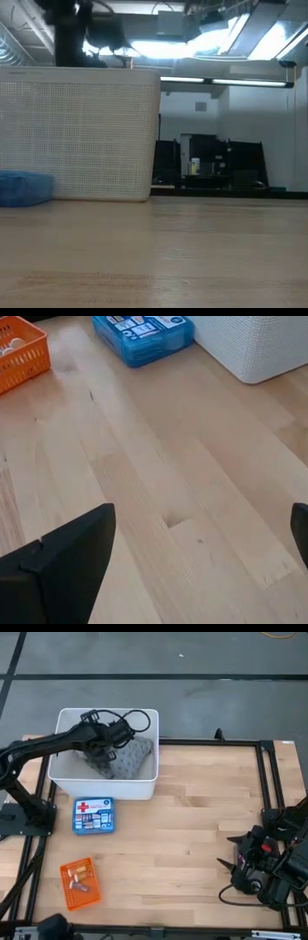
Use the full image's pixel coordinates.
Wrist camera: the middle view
The blue first-aid box at pixel (144, 333) is at a depth of 0.452 metres.
Point (146, 598) is at a depth of 0.258 metres.
Point (249, 426) is at a depth of 0.370 metres.
Point (58, 393) is at a depth of 0.446 metres.
Point (246, 373) is at a depth of 0.403 metres.
Point (45, 403) is at a depth of 0.435 metres.
